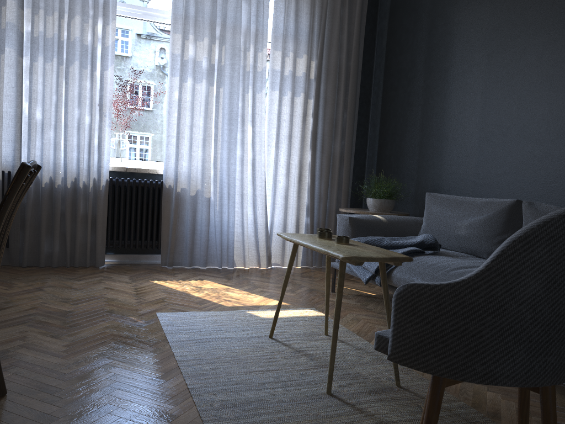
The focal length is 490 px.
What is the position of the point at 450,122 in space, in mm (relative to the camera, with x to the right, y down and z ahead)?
(1334, -774, 3885)

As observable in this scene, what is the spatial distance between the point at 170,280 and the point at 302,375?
191 cm

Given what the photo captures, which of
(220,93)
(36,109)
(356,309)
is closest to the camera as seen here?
(356,309)

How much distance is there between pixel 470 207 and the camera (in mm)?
3169

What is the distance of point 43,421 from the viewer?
154 cm

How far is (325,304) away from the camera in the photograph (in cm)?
257

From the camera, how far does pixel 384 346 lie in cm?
134

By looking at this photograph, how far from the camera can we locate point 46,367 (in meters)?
1.96

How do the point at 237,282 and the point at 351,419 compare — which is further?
the point at 237,282

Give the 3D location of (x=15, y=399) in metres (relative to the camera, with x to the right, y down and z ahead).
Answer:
(-0.92, 0.61, 1.68)

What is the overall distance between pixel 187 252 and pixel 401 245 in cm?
196

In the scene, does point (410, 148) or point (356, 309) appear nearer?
point (356, 309)

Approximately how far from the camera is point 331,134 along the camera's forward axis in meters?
4.64

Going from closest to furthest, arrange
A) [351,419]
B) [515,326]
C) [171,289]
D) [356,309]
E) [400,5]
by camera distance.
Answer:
[515,326] → [351,419] → [356,309] → [171,289] → [400,5]

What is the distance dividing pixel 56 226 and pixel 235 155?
157 cm

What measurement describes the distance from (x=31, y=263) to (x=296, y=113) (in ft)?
8.46

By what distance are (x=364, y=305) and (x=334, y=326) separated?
4.91 feet

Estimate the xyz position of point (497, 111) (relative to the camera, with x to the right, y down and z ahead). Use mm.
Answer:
(1508, -761, 3433)

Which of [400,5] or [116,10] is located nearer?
[116,10]

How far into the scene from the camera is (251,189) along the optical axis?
4.44 metres

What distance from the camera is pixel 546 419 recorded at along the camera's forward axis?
1.25 meters

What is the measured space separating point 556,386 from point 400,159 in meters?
2.70

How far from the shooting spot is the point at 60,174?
385 cm
